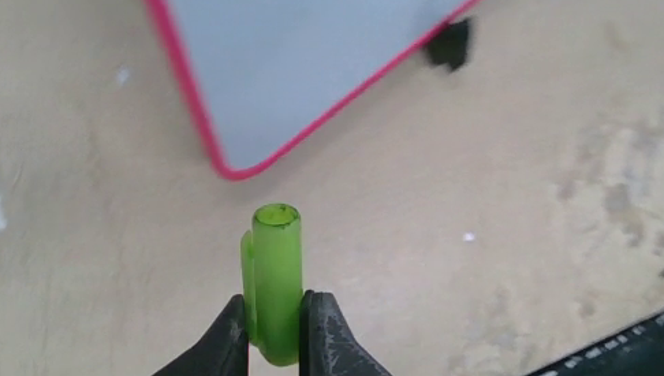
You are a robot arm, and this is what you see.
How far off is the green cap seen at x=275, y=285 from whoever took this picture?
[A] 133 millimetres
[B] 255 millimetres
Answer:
A
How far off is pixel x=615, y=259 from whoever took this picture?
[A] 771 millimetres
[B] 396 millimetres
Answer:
B
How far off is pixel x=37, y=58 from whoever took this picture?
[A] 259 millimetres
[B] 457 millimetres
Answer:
A
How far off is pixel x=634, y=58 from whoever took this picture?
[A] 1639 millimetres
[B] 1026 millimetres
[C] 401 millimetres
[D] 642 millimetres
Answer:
C
